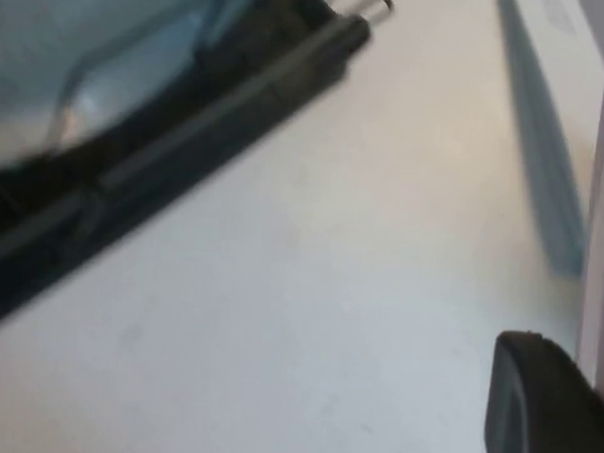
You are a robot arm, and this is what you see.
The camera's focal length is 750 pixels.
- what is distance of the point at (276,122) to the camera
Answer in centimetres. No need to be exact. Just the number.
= 42
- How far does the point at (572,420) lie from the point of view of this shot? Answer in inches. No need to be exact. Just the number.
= 3
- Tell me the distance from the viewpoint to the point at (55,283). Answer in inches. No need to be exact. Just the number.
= 13
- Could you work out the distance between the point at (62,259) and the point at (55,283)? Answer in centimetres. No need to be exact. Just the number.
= 1
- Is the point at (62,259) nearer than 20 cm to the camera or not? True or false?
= false
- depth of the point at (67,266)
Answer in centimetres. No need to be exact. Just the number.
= 34
